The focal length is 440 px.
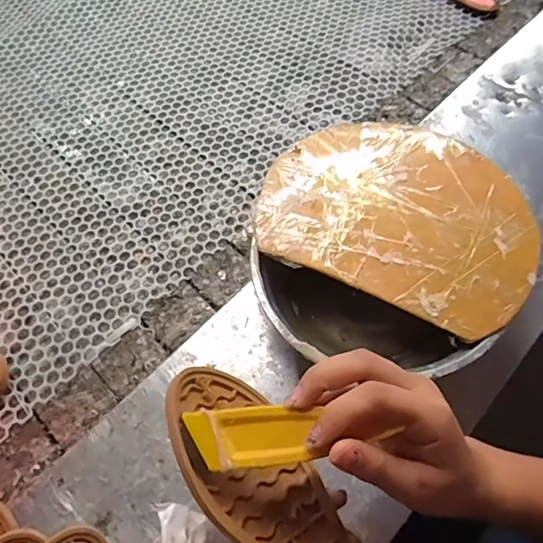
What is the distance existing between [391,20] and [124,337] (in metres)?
0.600

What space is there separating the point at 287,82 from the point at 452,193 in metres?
0.322

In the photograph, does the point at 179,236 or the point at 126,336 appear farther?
the point at 179,236

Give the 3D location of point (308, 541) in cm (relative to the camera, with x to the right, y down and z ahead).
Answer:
(2.2, 16.6, 28.1)

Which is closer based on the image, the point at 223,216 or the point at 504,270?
the point at 504,270

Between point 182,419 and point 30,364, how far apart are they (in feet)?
0.837

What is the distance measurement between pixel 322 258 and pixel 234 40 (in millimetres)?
464

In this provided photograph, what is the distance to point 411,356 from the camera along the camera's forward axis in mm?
399

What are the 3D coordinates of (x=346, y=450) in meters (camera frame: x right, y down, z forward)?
(0.038, 0.092, 0.232)

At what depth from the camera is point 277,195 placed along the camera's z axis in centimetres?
41.9

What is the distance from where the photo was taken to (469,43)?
2.151ft

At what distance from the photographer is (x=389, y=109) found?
59.8cm

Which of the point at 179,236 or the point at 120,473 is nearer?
the point at 120,473

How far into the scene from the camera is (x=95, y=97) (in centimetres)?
62.3

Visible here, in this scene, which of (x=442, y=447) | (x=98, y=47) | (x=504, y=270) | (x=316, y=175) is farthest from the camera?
(x=98, y=47)

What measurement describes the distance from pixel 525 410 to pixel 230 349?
1151 mm

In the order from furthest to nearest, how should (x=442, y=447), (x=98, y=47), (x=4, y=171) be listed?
(x=98, y=47)
(x=4, y=171)
(x=442, y=447)

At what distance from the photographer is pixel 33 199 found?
1.778 feet

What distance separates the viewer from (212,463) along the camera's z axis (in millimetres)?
257

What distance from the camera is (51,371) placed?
0.439 meters

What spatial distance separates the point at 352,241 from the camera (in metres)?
0.394

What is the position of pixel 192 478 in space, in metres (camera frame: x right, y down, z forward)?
(-0.046, 0.119, 0.260)

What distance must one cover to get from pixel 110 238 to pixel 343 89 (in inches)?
14.37
